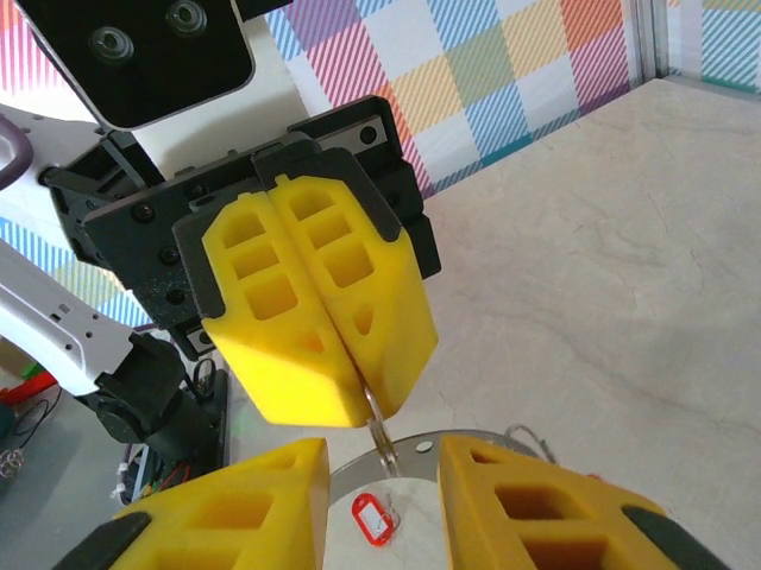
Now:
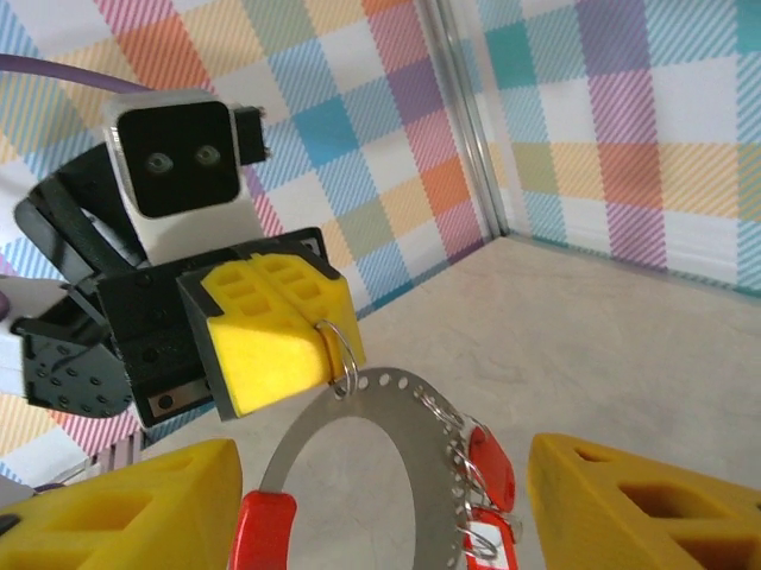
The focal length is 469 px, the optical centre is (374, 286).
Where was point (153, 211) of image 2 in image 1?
moved
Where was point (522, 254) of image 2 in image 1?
[683, 102]
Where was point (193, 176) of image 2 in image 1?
moved
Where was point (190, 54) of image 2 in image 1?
out of view
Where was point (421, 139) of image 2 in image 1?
out of view
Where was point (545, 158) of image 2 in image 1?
out of view
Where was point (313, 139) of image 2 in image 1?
out of view
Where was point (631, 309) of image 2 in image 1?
out of view
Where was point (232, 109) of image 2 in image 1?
moved
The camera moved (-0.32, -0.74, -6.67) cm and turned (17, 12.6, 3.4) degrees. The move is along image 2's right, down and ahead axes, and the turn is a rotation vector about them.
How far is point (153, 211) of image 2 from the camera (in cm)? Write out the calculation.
Match in image 1: it moved, so can't triangulate
Depth by eye ~ 17.8 cm
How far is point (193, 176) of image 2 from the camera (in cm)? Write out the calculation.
Match in image 1: it moved, so can't triangulate
Depth by eye ~ 18.0 cm
